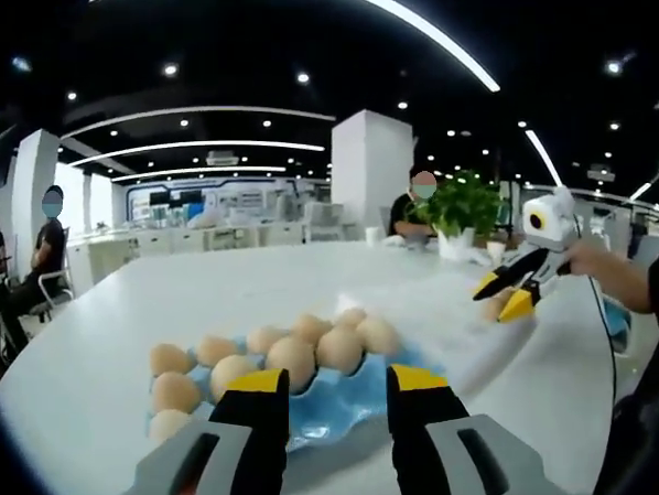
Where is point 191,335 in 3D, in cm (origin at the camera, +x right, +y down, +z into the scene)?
(-19.4, 12.0, 26.8)

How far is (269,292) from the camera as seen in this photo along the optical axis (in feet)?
1.511

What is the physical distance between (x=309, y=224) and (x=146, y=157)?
17.737ft

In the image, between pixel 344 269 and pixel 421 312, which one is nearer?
pixel 421 312

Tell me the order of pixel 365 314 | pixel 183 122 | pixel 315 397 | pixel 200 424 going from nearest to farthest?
pixel 200 424 < pixel 315 397 < pixel 365 314 < pixel 183 122

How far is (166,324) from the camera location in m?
0.286

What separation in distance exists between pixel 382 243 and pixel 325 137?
4479 millimetres

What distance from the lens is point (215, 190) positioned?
5919mm

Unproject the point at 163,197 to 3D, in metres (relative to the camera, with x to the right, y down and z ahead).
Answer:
(-4.120, -1.288, 4.664)

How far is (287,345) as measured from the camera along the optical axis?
0.171 meters

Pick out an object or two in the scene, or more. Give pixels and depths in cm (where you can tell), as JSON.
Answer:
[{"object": "large white table", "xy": [115, 320]}, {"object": "white tray", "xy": [455, 336], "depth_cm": 22.0}, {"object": "potted plant", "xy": [463, 205], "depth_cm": 68.3}, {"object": "blue egg tray", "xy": [353, 399], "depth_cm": 14.5}]

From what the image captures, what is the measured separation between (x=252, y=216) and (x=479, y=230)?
10.221 feet

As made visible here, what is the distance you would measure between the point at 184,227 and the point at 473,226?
2.768m

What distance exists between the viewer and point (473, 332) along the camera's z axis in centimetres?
22.6

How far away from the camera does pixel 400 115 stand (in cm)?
358.2

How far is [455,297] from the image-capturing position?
0.344 m

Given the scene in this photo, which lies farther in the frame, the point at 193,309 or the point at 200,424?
the point at 193,309

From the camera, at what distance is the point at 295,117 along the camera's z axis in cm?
397.9
